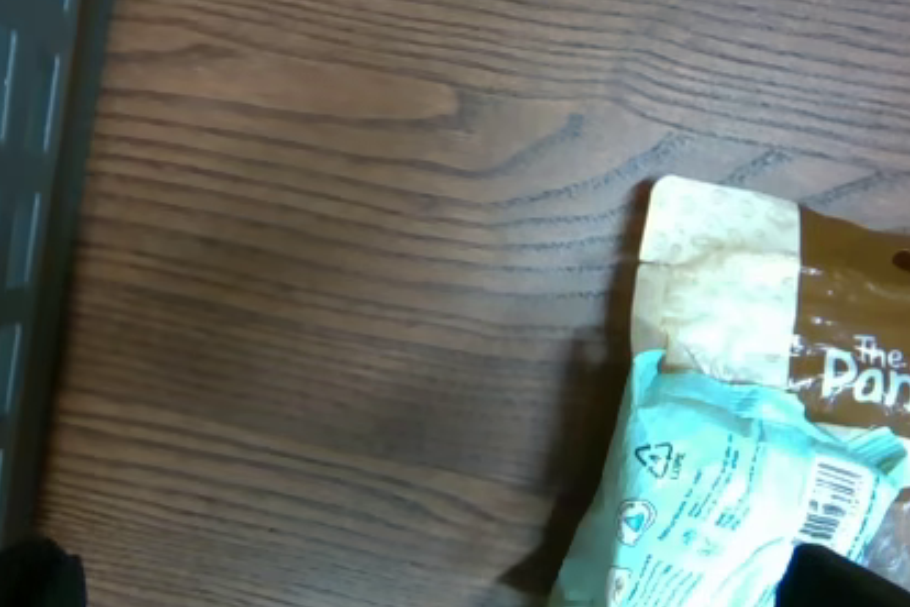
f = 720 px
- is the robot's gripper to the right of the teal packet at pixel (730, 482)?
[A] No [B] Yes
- A
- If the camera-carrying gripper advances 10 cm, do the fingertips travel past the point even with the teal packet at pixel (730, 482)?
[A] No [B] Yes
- B
